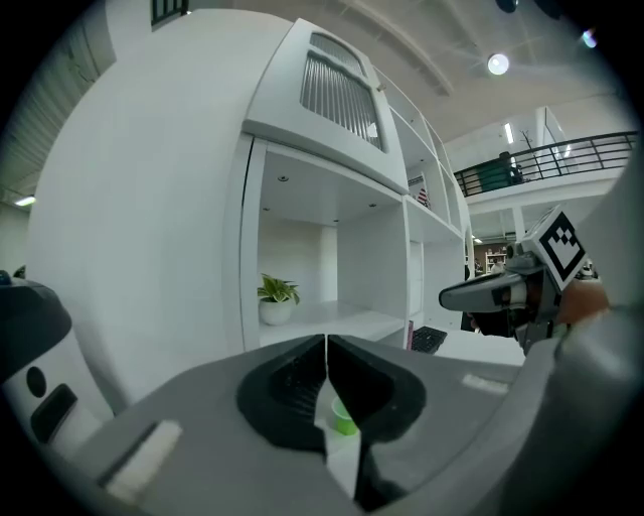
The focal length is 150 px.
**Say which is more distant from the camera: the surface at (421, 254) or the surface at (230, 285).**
The surface at (421, 254) is more distant.

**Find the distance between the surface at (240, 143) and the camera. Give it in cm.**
Approximately 12.2 centimetres.

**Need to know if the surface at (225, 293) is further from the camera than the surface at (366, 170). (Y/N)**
N

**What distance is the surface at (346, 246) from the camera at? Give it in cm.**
Looks like 40.9 centimetres.

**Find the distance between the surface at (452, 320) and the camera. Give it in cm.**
It's roughly 65.7 centimetres from the lens.

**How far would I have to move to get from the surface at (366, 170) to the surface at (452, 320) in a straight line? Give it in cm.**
About 92.3 centimetres apart.

